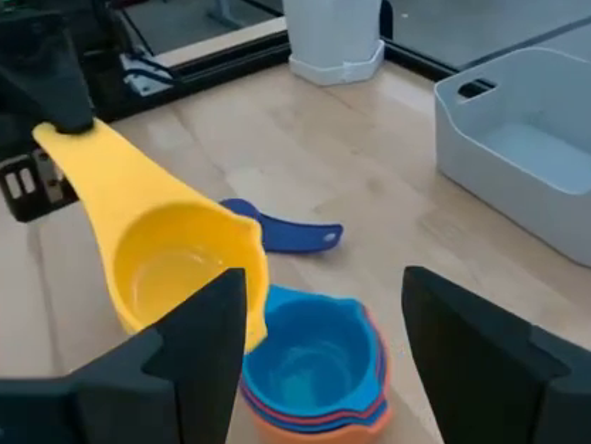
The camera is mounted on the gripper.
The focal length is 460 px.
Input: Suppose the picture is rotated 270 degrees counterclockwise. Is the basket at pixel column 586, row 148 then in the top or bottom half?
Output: Bottom
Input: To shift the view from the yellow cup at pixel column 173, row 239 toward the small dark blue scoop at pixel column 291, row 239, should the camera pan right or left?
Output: Right
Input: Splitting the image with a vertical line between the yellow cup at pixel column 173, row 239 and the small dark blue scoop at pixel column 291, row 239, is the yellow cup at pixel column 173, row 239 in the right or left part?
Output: Left
